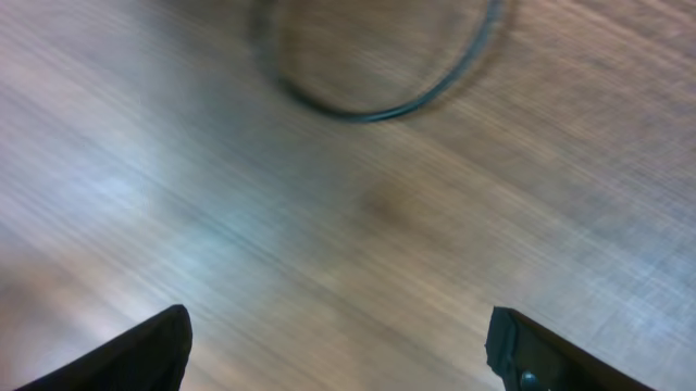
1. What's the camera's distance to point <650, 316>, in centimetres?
13.4 cm
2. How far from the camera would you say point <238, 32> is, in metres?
0.149 m
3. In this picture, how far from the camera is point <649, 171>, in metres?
0.126 m
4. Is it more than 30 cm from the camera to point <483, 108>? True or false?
False
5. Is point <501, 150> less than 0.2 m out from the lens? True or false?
True
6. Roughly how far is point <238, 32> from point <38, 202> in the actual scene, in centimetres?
14.5 cm
